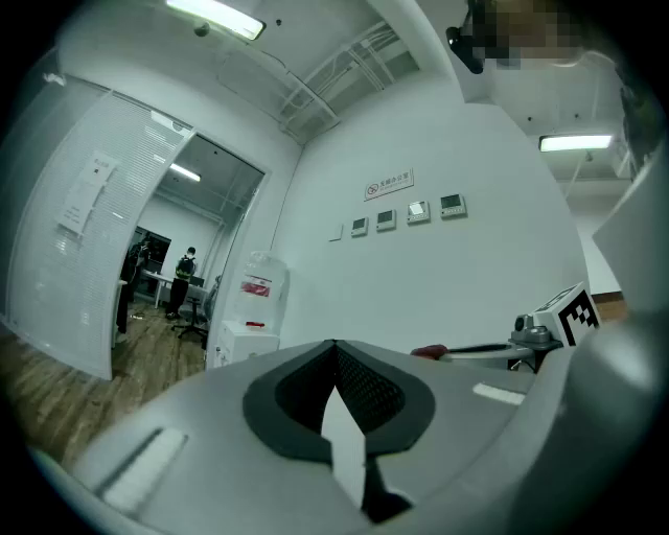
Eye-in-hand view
Between the spot at [278, 238] and the spot at [422, 264], which is at greater depth?
Answer: the spot at [278, 238]
Between the spot at [259, 293] and the spot at [432, 186], which is at greater depth?
Answer: the spot at [259, 293]
Between the spot at [481, 291] and the spot at [248, 128], which is at greater depth?
Answer: the spot at [248, 128]
Guess how far the spot at [275, 183] is from the lens.
Answer: Roughly 160.9 centimetres.
How far is it from the spot at [259, 293] over to the spot at [248, 128]?
Answer: Close to 194.7 centimetres.
